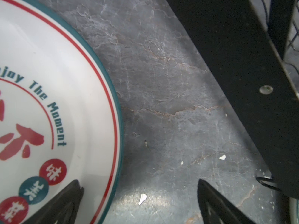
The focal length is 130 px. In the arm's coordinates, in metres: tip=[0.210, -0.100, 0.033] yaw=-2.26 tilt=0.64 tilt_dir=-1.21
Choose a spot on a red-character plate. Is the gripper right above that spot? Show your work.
Red-character plate: at (19, 97)
Where the gripper would land: (127, 171)
Offset right in the image ≈ -0.087 m
Offset up in the image ≈ 0.063 m
Image right, in the arm's axes = (cos(yaw), sin(yaw)) = (cos(-2.26), sin(-2.26)) = (-0.636, -0.772)
Image up, in the arm's axes = (-sin(yaw), cos(yaw)) = (0.772, -0.636)
Move = offset right × image right + offset up × image up = -0.087 × (-0.636, -0.772) + 0.063 × (0.772, -0.636) = (0.104, 0.027) m
Target = tip + move = (0.210, -0.100) + (0.104, 0.027) = (0.314, -0.073) m
Distance to move = √(0.104² + 0.027²) = 0.107 m
Lined up (within 0.02 m)? 0.107 ≥ 0.02, so no
